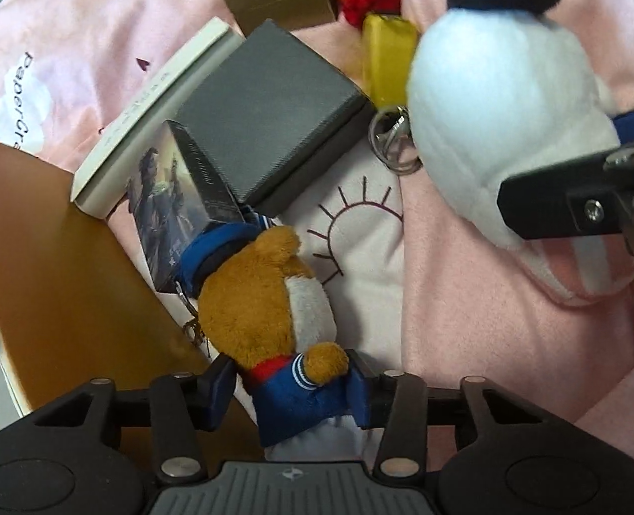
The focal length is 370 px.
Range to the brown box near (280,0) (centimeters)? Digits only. 17.0
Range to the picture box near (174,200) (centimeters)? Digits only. 16.5
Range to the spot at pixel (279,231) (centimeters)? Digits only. 14.2
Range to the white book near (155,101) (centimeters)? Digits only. 19.1
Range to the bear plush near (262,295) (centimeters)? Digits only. 13.4
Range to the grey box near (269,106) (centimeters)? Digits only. 15.2
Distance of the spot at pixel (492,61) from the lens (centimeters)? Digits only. 8.1
